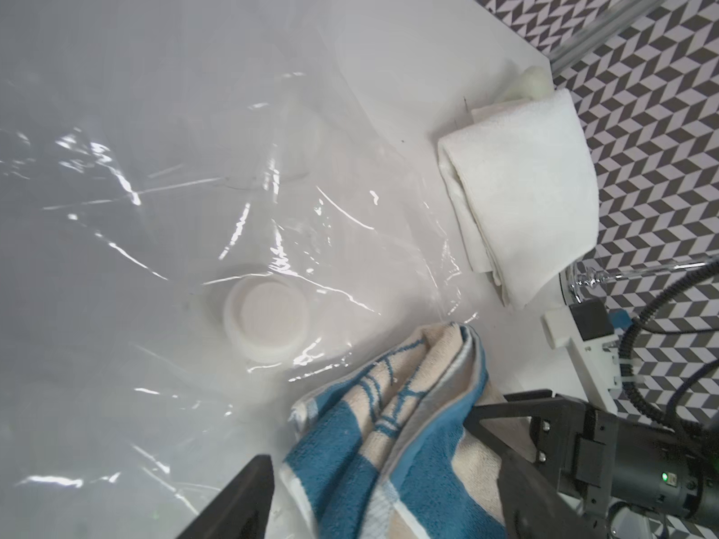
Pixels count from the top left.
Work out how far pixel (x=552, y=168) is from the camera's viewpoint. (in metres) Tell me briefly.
Estimated at 0.371 meters.
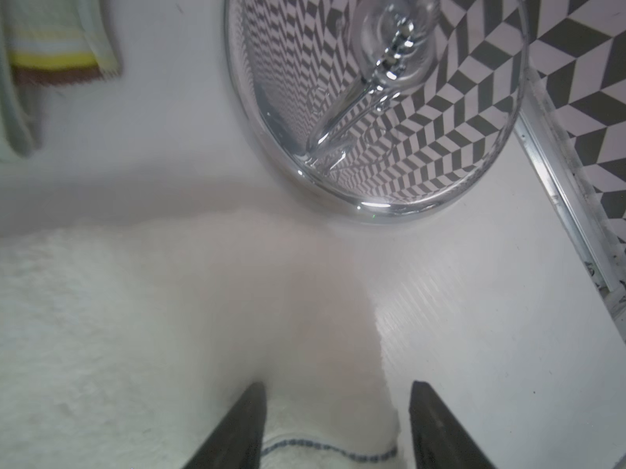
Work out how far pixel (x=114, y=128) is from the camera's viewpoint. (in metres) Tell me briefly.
Estimated at 0.103 meters.
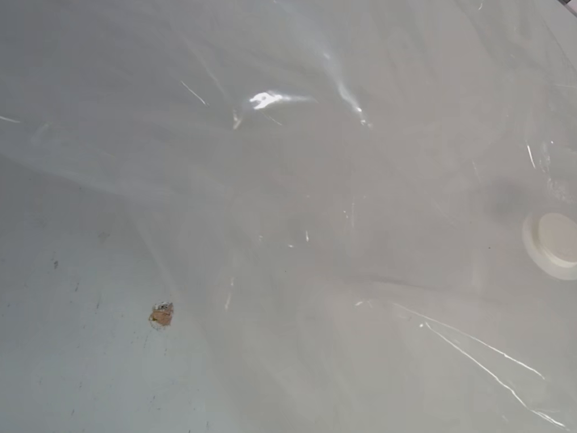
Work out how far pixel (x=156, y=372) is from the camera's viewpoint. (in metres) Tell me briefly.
Estimated at 0.206 meters.
